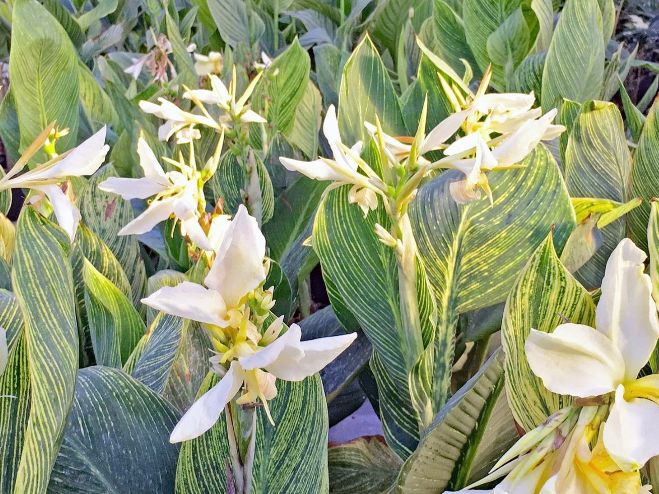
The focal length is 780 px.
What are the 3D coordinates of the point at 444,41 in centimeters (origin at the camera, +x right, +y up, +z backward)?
(15, 28, -108)

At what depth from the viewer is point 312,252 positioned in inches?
28.7

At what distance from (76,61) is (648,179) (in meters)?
0.62

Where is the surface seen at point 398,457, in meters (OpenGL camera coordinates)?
(0.05, -0.14, -0.52)

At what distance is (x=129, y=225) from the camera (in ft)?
1.69

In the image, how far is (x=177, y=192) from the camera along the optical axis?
21.2 inches

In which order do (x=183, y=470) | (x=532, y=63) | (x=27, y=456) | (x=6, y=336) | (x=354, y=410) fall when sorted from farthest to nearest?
1. (x=532, y=63)
2. (x=354, y=410)
3. (x=6, y=336)
4. (x=183, y=470)
5. (x=27, y=456)

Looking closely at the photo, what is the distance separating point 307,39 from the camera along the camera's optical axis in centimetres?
142

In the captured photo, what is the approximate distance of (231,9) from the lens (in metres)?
1.39

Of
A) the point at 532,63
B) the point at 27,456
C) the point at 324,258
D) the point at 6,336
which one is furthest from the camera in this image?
the point at 532,63

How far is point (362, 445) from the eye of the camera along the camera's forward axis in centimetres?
53

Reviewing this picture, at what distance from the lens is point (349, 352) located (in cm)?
60

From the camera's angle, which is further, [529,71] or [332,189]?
[529,71]

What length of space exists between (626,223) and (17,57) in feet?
2.01

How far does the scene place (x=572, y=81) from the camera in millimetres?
816

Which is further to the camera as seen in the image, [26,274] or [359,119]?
[359,119]

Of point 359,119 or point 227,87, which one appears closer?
point 359,119

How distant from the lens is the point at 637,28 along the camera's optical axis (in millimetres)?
2613

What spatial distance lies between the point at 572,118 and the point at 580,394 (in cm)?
46

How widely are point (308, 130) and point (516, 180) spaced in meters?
0.51

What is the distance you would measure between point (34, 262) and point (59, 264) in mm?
11

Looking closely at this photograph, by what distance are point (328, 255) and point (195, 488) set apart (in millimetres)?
200

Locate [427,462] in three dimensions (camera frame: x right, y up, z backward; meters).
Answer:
(0.05, -0.11, -0.38)
